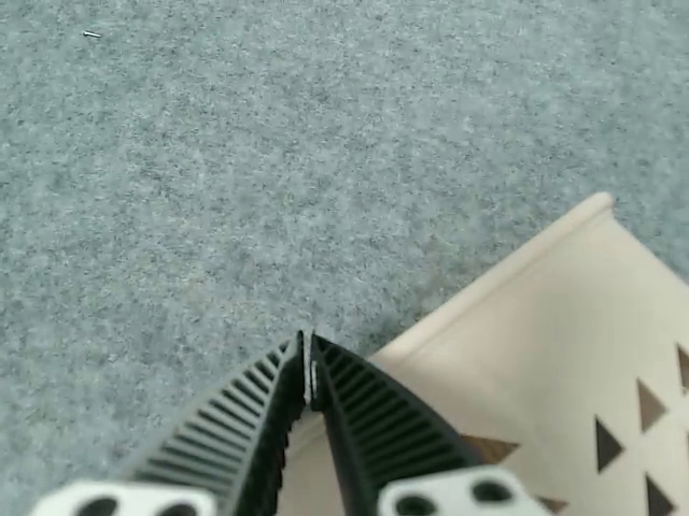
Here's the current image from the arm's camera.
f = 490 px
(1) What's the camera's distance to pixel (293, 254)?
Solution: Approx. 19.2 cm
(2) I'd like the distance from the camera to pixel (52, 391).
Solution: Approx. 17.3 cm
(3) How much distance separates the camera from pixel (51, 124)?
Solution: Approx. 21.1 cm
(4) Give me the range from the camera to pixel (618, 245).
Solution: Approx. 16.5 cm
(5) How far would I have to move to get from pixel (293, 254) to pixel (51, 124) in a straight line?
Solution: Approx. 12.1 cm
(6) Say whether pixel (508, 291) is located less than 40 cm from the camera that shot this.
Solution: Yep
